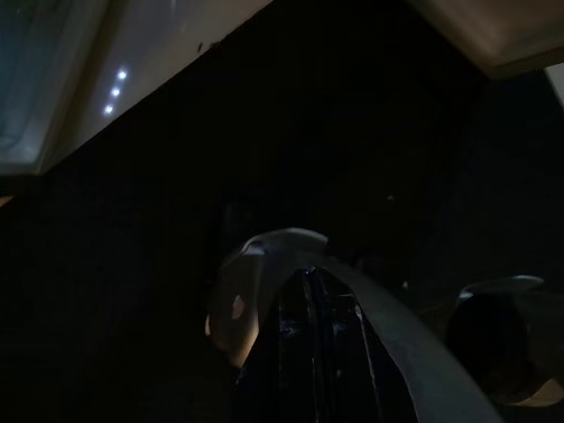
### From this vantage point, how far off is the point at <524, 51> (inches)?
approximately 25 inches

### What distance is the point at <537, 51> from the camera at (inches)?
approximately 24 inches

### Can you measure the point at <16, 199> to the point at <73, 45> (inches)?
approximately 8 inches

